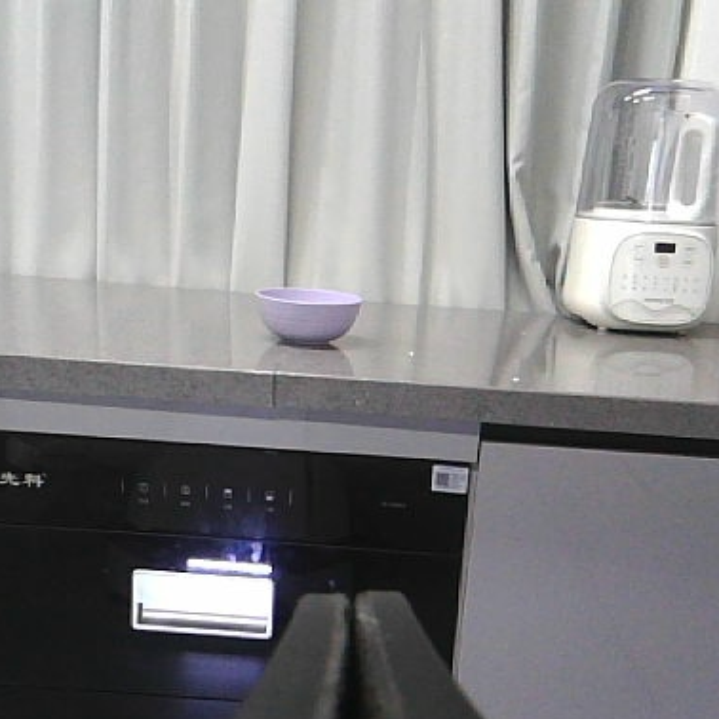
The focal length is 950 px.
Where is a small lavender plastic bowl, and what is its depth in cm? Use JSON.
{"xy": [303, 314], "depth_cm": 113.5}
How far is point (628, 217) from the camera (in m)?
1.42
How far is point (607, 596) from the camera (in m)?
1.08
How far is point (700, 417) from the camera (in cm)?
101.3
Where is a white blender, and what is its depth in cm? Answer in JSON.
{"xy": [641, 252], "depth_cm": 139.1}
